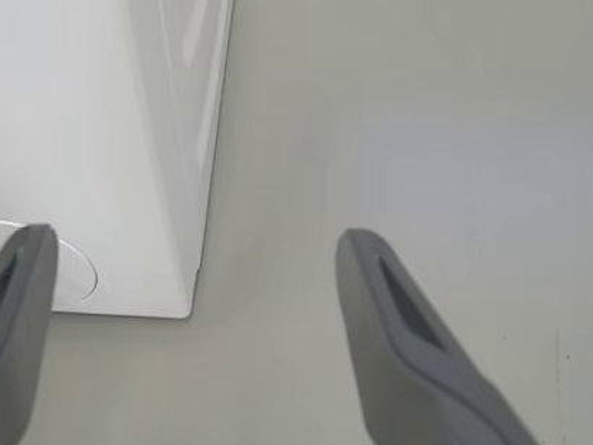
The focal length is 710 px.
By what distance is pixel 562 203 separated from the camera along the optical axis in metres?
0.543

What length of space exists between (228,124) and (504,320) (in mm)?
251

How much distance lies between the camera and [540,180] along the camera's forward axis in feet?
1.820

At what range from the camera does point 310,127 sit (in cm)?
58.0

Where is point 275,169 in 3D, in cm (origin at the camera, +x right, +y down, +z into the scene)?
(-1.6, -4.2, 55.6)

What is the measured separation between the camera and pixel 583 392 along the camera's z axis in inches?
18.31

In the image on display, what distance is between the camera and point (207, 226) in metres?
0.522

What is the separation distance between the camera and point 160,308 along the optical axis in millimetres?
452

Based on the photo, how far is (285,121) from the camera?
0.584 m

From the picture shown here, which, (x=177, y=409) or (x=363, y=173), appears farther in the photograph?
(x=363, y=173)

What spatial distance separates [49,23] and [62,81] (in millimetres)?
32

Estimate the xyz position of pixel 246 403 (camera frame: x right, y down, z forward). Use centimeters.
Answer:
(-3.2, 11.1, 45.3)

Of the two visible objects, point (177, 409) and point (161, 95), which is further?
point (177, 409)

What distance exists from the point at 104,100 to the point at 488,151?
0.357 m

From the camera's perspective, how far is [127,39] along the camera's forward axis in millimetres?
266

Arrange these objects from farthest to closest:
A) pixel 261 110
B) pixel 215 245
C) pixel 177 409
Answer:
1. pixel 261 110
2. pixel 215 245
3. pixel 177 409

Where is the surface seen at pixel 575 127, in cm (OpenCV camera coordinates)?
(21.5, -7.6, 58.4)

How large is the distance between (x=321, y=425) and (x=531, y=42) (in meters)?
0.386

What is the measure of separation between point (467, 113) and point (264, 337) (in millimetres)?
254

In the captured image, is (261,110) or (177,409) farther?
(261,110)

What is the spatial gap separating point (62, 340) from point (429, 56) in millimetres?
387

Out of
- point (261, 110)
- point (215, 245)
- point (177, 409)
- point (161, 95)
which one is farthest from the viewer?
point (261, 110)

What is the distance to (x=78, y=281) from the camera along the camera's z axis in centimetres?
42.4
